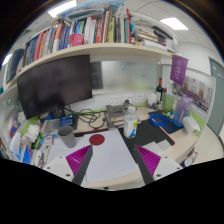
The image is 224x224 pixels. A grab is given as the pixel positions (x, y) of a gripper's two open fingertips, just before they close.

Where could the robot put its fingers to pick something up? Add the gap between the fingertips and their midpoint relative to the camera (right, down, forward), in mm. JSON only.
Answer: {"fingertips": [[123, 111], [139, 113]], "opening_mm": 75, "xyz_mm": [87, 3, 398]}

